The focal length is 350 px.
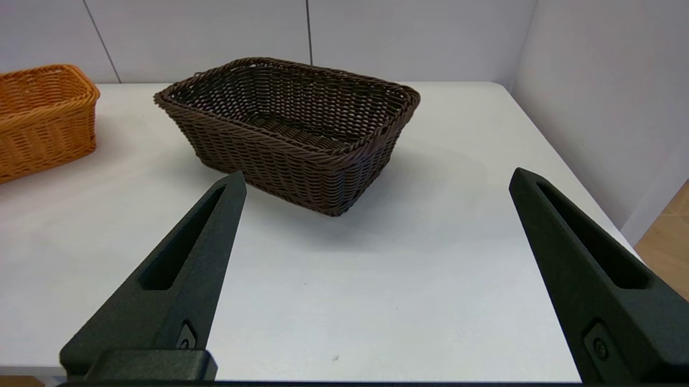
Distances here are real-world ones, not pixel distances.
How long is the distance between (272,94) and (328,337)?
0.404 meters

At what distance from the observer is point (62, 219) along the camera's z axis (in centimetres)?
40.8

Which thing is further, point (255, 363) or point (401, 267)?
point (401, 267)

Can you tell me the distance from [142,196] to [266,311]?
0.823ft

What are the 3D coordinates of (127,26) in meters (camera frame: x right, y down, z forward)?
(-0.429, -0.335, 0.679)

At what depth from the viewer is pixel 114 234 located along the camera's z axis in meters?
0.386

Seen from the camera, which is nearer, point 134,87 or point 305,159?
point 305,159

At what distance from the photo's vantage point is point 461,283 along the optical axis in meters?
0.322

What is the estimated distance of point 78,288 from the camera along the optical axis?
0.328 m

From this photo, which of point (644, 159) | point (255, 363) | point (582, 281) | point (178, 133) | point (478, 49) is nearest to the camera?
point (582, 281)

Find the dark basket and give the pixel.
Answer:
(290, 129)

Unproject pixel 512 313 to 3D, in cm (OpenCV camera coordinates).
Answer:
(14.4, 10.1, 29.6)

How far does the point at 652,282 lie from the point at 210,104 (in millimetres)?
516

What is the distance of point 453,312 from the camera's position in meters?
0.298

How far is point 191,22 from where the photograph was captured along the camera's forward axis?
67.0 cm

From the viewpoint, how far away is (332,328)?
0.948ft

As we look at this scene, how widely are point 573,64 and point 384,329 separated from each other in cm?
48.6

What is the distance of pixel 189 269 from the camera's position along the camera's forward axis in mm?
80
